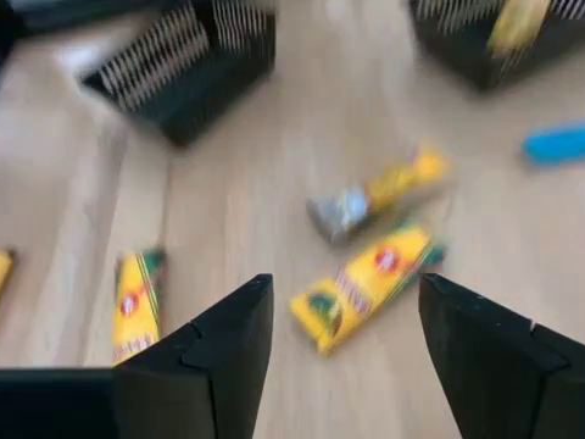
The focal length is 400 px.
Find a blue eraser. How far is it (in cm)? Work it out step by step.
Pixel: (583, 140)
Edges: (566, 126), (572, 160)
Span in the image = sqrt((572 - 566)**2 + (160 - 126)**2) = 35 px
Physical span ~ 2.4 cm
Distance from the camera = focal length * physical span / span in the image = 400 * 2.4 / 35 = 27.4 cm
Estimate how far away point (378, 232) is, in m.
0.266
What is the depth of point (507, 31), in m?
0.282
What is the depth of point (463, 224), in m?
0.258
